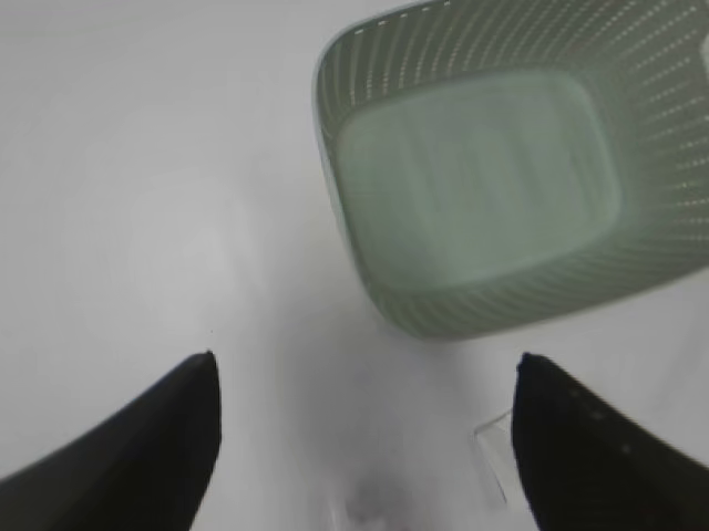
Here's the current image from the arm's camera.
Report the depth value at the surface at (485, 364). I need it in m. 0.314 meters.
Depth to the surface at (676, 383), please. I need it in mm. 334 millimeters.
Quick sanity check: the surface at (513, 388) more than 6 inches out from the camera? Yes.
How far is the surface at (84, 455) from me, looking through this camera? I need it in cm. 7.9 centimeters.
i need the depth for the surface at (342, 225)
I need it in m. 0.304 meters.
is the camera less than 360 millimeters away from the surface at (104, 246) Yes.
